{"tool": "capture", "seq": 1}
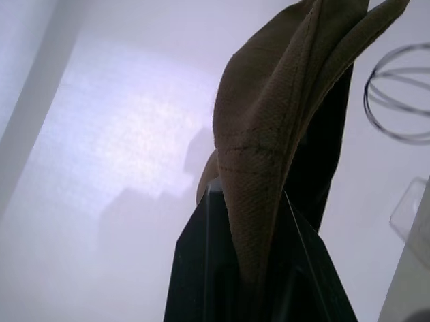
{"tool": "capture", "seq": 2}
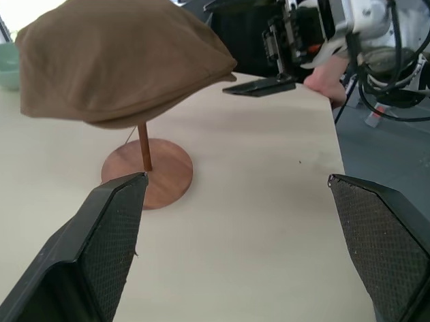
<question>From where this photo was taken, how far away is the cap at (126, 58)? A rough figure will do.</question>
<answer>237 mm</answer>
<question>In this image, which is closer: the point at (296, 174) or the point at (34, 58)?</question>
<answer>the point at (34, 58)</answer>
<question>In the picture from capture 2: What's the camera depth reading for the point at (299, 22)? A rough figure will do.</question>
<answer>252 mm</answer>
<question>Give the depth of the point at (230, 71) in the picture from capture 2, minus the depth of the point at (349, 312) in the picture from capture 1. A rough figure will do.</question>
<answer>211 mm</answer>
